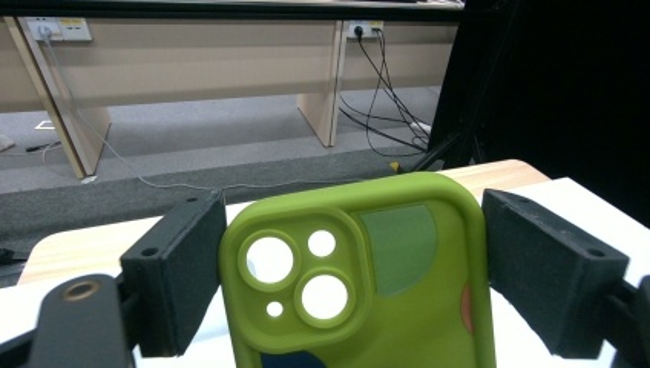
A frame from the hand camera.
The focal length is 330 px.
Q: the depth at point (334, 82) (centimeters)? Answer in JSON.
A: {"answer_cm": 167}
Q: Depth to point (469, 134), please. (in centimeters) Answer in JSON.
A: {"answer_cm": 142}
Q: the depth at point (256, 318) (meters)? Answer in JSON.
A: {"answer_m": 0.09}
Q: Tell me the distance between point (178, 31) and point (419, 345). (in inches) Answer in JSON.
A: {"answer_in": 59}
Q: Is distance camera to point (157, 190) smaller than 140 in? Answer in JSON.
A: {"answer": true}
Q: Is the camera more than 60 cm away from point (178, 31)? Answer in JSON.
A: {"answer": true}
